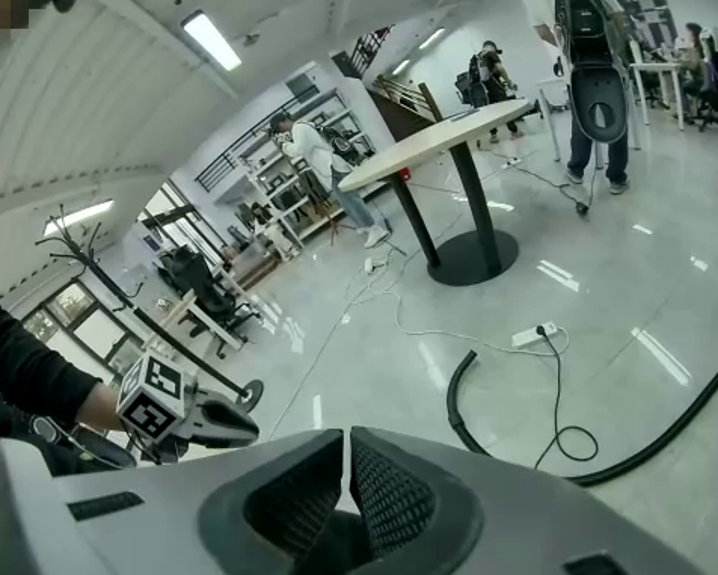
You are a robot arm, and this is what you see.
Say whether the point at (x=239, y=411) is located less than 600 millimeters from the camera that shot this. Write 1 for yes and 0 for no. 1
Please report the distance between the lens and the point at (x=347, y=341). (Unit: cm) Approximately 146.7 centimeters.
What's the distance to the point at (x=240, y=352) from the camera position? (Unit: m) Approximately 2.274 meters.
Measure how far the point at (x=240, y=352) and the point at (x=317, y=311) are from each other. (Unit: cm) Approximately 109.4 centimeters.
